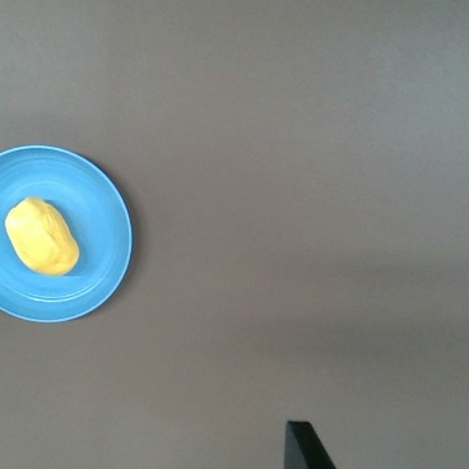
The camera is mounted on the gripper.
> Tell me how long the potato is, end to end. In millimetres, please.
86
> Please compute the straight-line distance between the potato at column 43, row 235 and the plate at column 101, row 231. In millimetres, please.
67
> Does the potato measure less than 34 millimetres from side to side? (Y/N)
N
